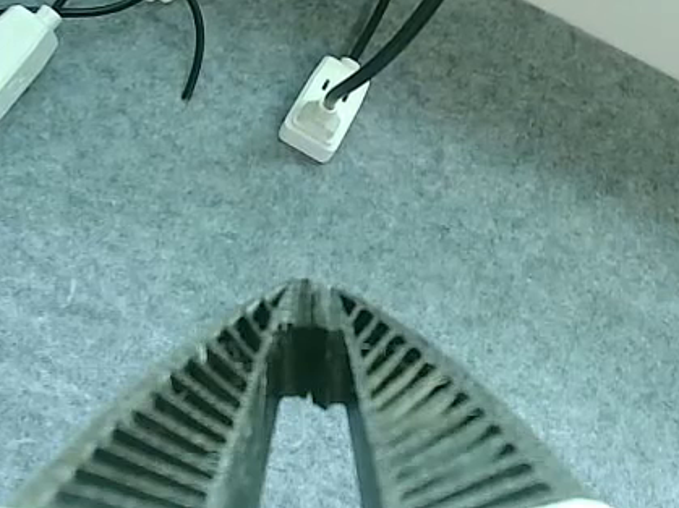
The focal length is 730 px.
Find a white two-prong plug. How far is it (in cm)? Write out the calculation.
Location: (315, 128)
Edge pixels: (300, 91), (352, 120)
Size in pixels = sqrt((352 - 300)**2 + (120 - 91)**2) = 60 px
Real size ~ 3.1 cm
Depth = focal length * real size / size in pixels = 730 * 3.1 / 60 = 37.7 cm
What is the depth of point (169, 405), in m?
0.096
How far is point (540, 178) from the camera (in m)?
0.419
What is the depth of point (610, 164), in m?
0.436
